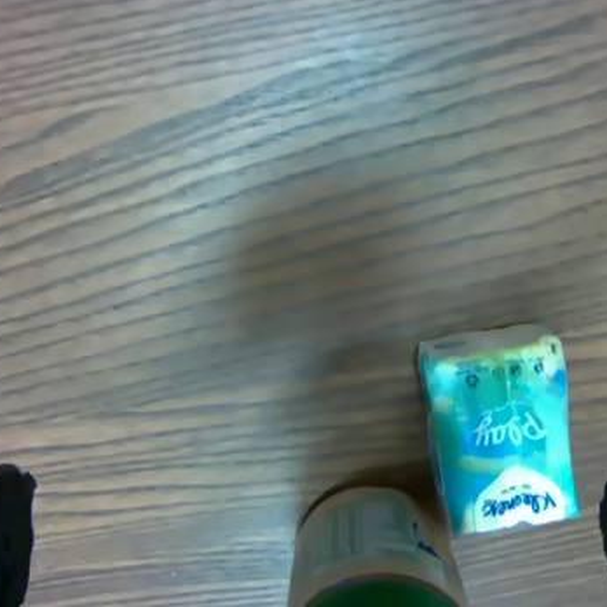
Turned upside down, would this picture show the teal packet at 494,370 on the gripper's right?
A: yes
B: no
B
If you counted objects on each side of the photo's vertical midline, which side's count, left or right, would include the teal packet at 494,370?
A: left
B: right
B
